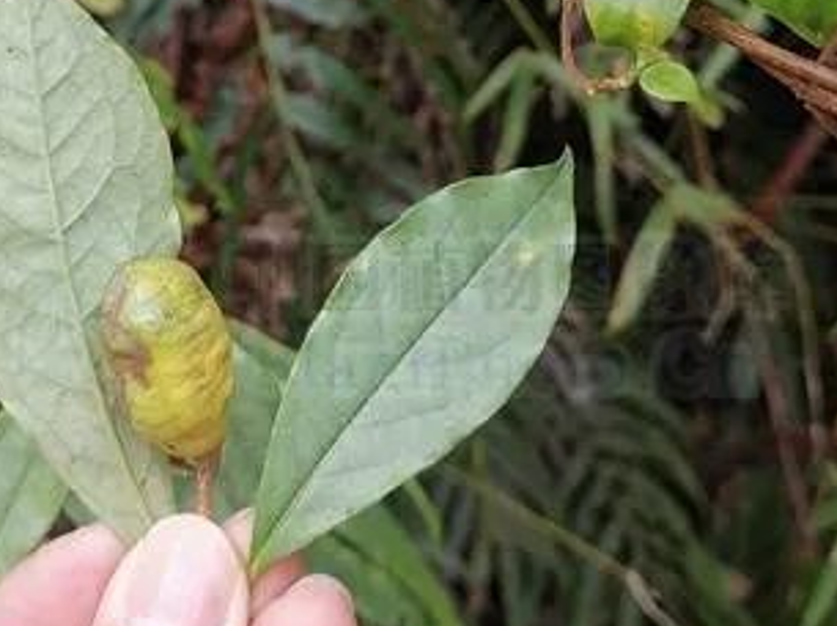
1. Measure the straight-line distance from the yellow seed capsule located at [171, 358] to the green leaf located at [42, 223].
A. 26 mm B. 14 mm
A. 26 mm
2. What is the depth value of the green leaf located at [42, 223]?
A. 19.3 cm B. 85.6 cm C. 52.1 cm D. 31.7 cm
D. 31.7 cm
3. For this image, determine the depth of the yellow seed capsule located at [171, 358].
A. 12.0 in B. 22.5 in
A. 12.0 in
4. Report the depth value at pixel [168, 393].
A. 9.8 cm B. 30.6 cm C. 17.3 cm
B. 30.6 cm
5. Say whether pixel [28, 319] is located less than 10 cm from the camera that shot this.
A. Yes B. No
B. No
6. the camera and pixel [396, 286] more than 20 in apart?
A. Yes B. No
B. No
